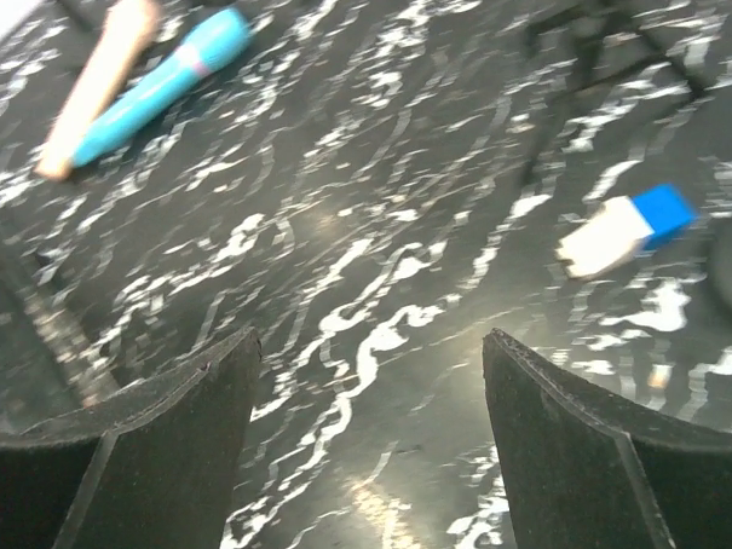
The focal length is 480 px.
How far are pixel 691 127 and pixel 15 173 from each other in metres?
0.698

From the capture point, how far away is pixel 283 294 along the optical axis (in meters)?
0.412

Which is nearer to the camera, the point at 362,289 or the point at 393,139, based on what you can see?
the point at 362,289

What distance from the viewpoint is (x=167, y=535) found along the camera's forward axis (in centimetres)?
8.4

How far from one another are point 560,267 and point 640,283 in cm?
5.6

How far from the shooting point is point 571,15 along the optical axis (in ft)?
1.155

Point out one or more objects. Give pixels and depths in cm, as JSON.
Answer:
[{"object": "light blue microphone", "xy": [156, 86], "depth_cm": 50.2}, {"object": "pale pink-beige microphone", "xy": [98, 80], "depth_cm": 53.6}]

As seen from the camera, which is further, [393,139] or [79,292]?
[79,292]

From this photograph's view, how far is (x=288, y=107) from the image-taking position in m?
0.484

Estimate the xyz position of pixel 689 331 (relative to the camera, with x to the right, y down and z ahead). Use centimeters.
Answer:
(22.3, 4.0, 31.9)

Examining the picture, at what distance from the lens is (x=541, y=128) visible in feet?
1.318

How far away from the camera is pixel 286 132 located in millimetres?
474

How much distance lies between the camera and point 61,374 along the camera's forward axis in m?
0.448

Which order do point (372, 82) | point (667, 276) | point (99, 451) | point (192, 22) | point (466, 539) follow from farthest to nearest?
point (192, 22) → point (372, 82) → point (667, 276) → point (466, 539) → point (99, 451)

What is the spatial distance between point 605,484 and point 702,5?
1.619 ft

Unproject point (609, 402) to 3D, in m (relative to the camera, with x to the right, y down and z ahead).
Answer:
(0.045, 0.024, 0.087)

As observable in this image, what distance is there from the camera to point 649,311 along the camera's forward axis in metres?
0.331

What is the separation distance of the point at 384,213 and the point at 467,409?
0.580 ft
